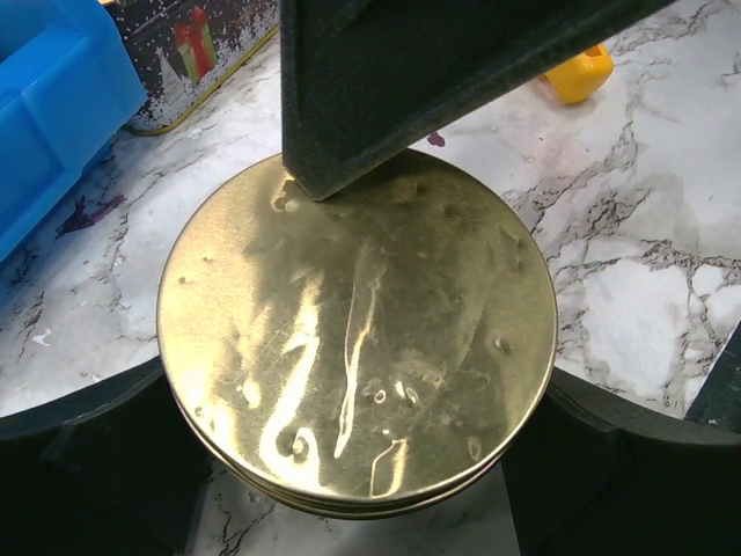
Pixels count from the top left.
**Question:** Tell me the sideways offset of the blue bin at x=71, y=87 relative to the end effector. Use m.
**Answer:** About 0.09 meters left.

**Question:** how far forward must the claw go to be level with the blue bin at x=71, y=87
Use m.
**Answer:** 0.06 meters in the pointing direction.

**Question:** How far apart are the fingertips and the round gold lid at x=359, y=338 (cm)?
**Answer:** Looks like 6 centimeters.

